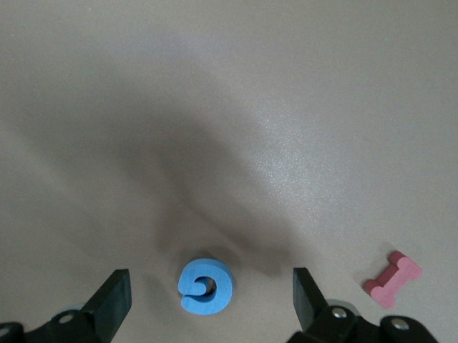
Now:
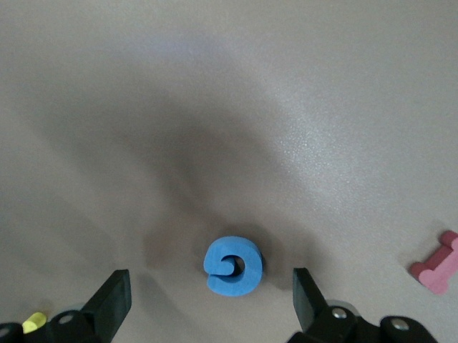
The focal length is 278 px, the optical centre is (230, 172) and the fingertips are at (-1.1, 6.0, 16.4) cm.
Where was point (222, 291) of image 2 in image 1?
[195, 310]
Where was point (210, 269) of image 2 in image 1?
[183, 290]
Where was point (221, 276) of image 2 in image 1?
[194, 296]
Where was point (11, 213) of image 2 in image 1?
out of view
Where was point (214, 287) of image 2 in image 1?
[187, 307]
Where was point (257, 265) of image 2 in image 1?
[228, 285]
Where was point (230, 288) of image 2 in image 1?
[203, 307]
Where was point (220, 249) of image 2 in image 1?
[193, 270]
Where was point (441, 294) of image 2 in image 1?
[390, 308]
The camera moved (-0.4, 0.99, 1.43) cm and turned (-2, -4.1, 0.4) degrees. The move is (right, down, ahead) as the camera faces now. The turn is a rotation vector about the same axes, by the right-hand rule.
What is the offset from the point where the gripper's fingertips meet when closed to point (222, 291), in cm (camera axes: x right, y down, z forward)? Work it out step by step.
Same point in image 1: (195, 310)
Lens distortion: small
With the camera's turn undone = (195, 310) rotated by (2, 4.1, -0.4) degrees = (216, 297)
Shift in x = 216 − 222 = -6 px, too small to triangulate
Depth ≈ 14.7 cm
Right of the camera = (x − centre x) × depth / focal length = (222 − 230) × 14.7 / 278 = -0.4 cm
Down from the camera = (y − centre y) × depth / focal length = (291 − 172) × 14.7 / 278 = 6.3 cm
From the fingertips = (right, down, depth) − fingertips = (-0.4, 6.3, 14.7) − (-1.1, 6.0, 16.4) = (0.7, 0.3, -1.7) cm
Between the fingers? yes
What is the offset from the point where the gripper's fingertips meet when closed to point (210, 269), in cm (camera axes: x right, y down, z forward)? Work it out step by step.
Same point in image 1: (183, 290)
Lens distortion: small
With the camera's turn undone = (183, 290) rotated by (2, 4.1, -0.4) degrees = (205, 278)
Shift in y = 278 − 269 = 9 px, too small to triangulate
Depth ≈ 14.6 cm
Right of the camera = (x − centre x) × depth / focal length = (210 − 230) × 14.6 / 278 = -1.1 cm
Down from the camera = (y − centre y) × depth / focal length = (269 − 172) × 14.6 / 278 = 5.1 cm
From the fingertips = (right, down, depth) − fingertips = (-1.1, 5.1, 14.6) − (-1.1, 6.0, 16.4) = (0.0, -0.9, -1.8) cm
Between the fingers? maybe
